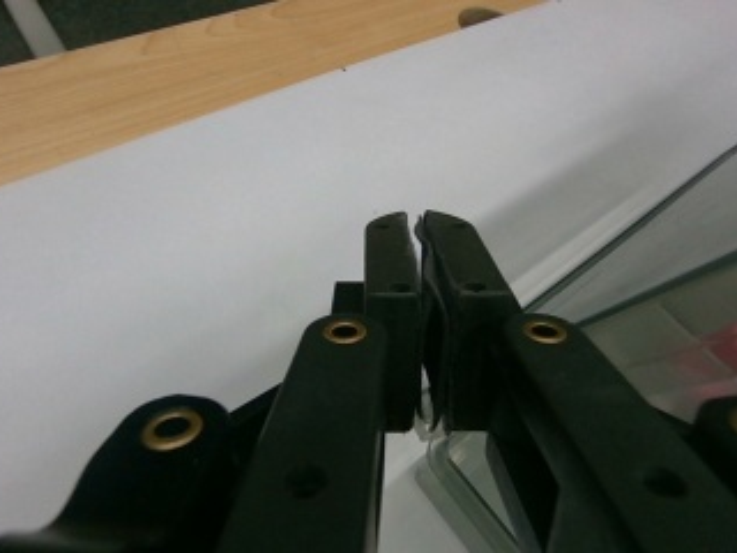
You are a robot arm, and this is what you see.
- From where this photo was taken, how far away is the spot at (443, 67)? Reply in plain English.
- The distance between the lens and the spot at (443, 67) is 30 cm.
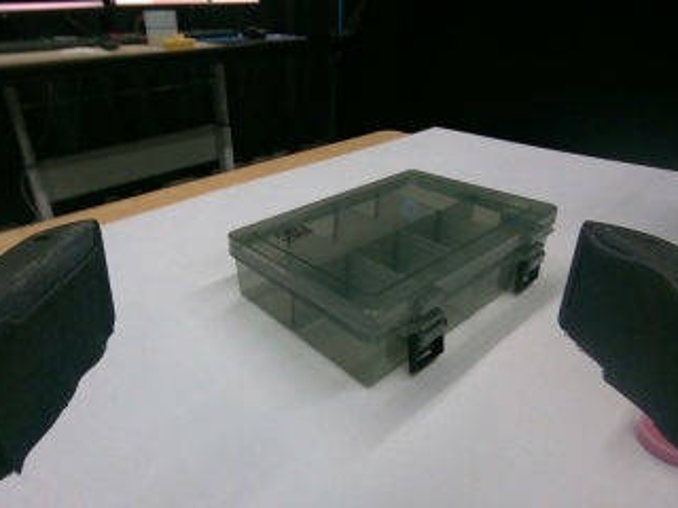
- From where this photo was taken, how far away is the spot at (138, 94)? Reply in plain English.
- The distance between the lens and the spot at (138, 94) is 197 cm.
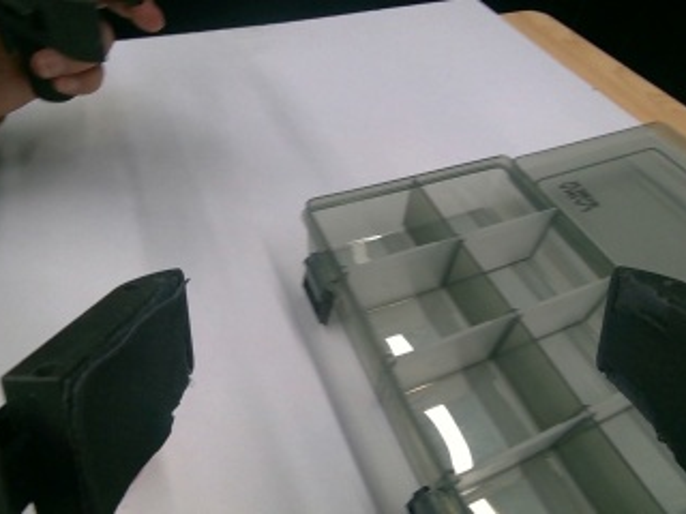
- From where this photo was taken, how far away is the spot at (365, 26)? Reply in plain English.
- The distance between the lens and the spot at (365, 26) is 46 cm.
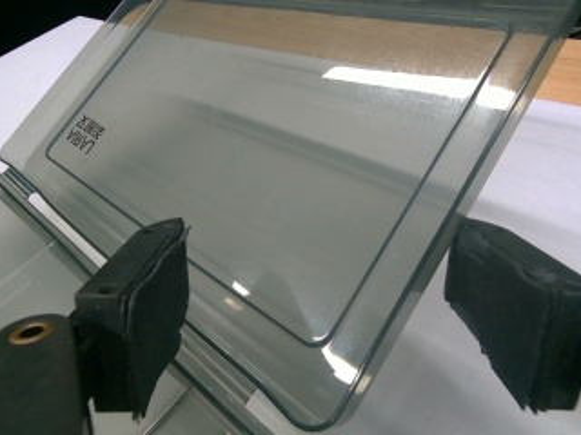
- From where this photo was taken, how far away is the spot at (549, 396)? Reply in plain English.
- The distance between the lens and the spot at (549, 396) is 7 cm.
